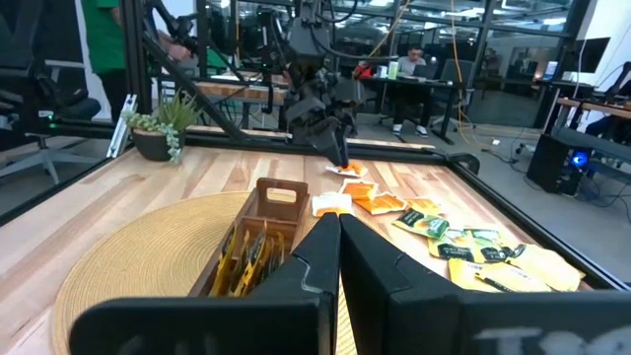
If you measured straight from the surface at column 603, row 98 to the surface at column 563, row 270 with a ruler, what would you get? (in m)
3.85
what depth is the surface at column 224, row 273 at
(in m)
0.28
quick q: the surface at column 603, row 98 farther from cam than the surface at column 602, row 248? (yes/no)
Yes.
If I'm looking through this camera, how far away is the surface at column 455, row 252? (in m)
0.42
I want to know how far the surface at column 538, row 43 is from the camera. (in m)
4.21
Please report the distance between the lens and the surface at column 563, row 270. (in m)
0.39
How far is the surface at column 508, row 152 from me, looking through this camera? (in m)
3.91
